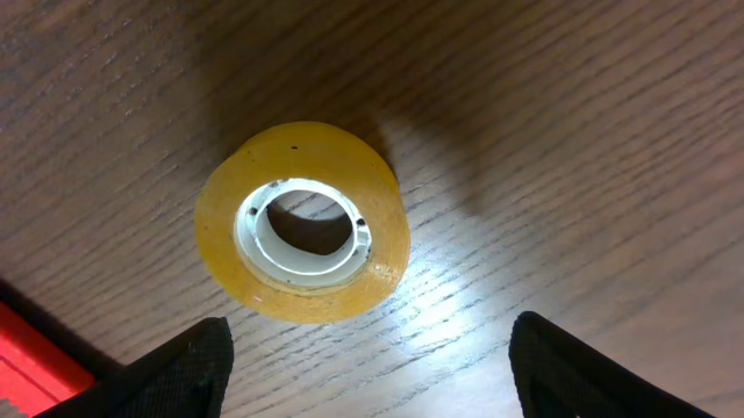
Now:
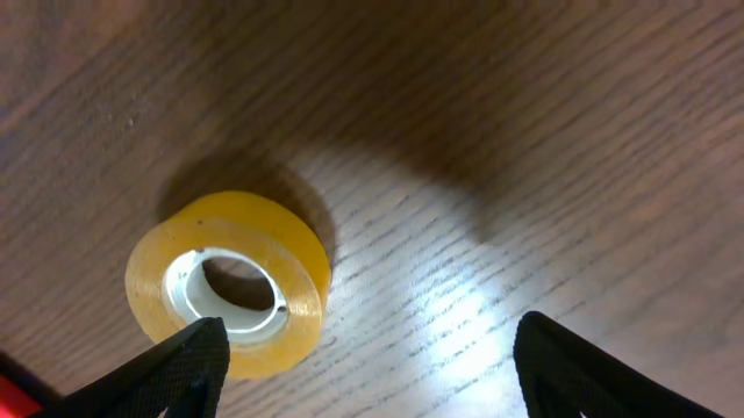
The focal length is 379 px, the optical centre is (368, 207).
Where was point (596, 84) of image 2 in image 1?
[709, 35]
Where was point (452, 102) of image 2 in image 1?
[562, 42]
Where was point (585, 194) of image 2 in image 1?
[669, 151]
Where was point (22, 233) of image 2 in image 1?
[56, 155]
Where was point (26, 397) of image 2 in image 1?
[45, 341]
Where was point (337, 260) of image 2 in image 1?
[412, 205]
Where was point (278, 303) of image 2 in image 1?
[356, 244]
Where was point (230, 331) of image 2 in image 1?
[299, 273]
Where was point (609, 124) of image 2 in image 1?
[709, 80]
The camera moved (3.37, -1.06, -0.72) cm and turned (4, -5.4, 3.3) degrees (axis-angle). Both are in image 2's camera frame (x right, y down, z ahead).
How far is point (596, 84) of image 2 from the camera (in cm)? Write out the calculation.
Same point in image 1: (709, 35)
Lens distortion: small
With the camera's turn undone = (709, 35) rotated by (-4, 5.4, -3.3) degrees = (756, 30)
Parallax in x = 756 - 596 = 160 px
Pixels from centre = 756 - 368 = 388 px
Depth = (focal length * move right - pixels from centre * move ahead) / parallax = (379 * 3.37 - 388 * (-0.72)) / 160 = (1277.23 - (-279.36)) / 160 = 1556.59 / 160 = 9.7 cm
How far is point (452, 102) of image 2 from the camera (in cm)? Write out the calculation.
Same point in image 1: (562, 42)
Lens distortion: small
With the camera's turn undone = (562, 42) rotated by (-4, 5.4, -3.3) degrees = (593, 53)
Parallax in x = 593 - 452 = 141 px
Pixels from centre = 593 - 368 = 225 px
Depth = (focal length * move right - pixels from centre * move ahead) / parallax = (379 * 3.37 - 225 * (-0.72)) / 141 = (1277.23 - (-162)) / 141 = 1439.23 / 141 = 10.2 cm
